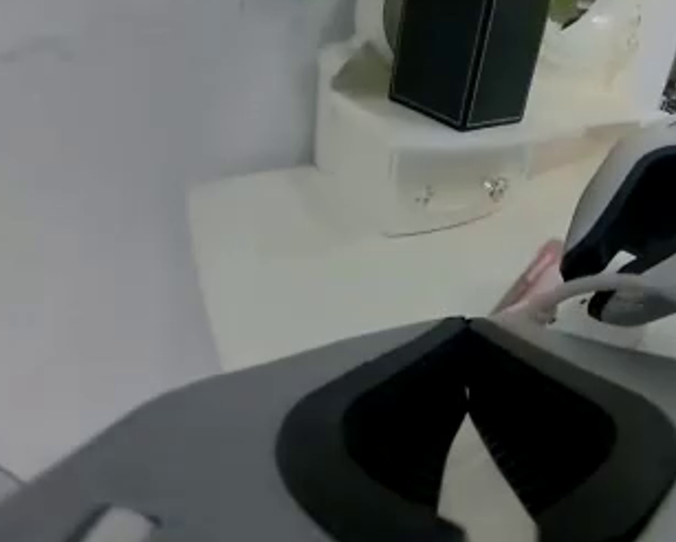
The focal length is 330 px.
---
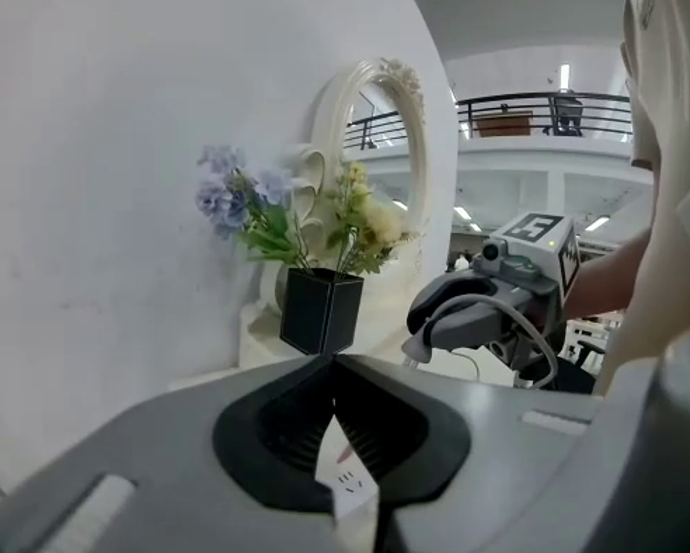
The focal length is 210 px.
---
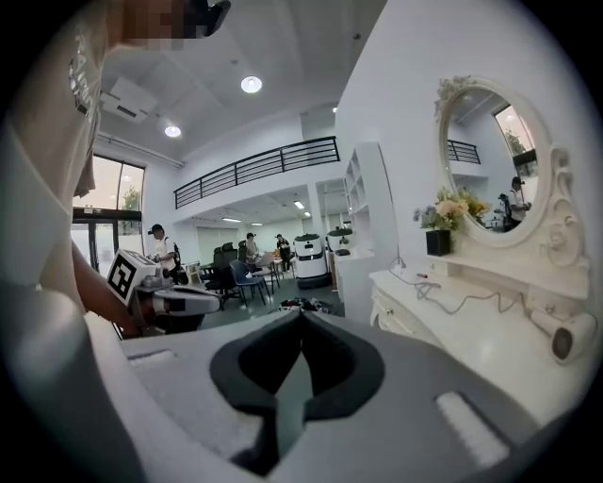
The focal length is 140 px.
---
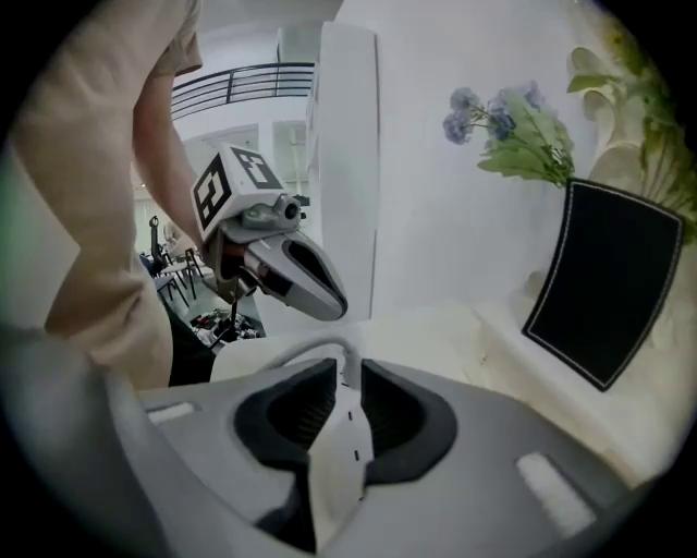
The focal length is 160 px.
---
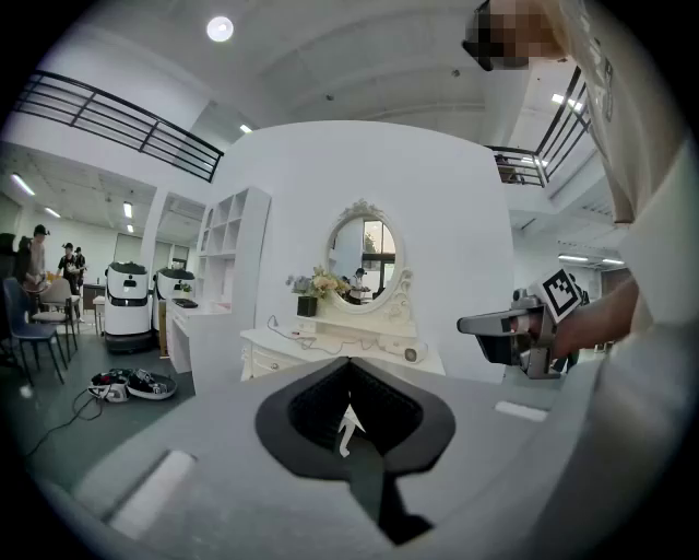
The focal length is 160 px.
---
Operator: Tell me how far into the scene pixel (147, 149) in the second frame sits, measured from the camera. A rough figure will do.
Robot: 198 mm
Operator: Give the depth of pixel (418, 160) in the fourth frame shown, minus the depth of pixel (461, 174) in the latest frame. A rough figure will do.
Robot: -436 mm
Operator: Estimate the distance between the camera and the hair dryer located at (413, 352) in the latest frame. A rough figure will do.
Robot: 634 mm
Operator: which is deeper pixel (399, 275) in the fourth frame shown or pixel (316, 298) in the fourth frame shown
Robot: pixel (399, 275) in the fourth frame shown
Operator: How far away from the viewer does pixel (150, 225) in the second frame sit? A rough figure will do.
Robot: 232 mm
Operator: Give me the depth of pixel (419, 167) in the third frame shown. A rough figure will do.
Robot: 770 mm
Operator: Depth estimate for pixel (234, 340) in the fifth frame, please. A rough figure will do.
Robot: 1270 mm
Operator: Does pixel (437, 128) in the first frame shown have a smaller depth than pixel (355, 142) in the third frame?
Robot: yes
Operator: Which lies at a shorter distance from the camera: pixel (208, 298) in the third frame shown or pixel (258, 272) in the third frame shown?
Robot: pixel (208, 298) in the third frame shown
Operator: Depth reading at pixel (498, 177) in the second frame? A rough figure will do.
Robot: 3218 mm
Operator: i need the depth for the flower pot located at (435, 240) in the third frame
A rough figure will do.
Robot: 578 mm
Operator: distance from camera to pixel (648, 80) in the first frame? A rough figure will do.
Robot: 513 mm
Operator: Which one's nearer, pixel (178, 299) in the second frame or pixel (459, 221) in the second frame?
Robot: pixel (178, 299) in the second frame
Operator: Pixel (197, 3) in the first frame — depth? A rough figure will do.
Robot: 234 mm
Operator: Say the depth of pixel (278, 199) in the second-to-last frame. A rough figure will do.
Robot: 166 mm
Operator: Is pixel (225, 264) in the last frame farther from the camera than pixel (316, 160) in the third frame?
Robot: no
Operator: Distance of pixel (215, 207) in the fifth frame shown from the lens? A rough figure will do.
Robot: 1635 mm
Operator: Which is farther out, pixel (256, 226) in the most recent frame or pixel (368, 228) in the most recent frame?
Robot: pixel (256, 226) in the most recent frame
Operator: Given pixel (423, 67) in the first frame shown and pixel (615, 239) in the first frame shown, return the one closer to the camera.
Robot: pixel (615, 239) in the first frame shown
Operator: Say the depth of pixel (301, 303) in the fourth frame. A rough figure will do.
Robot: 155 mm
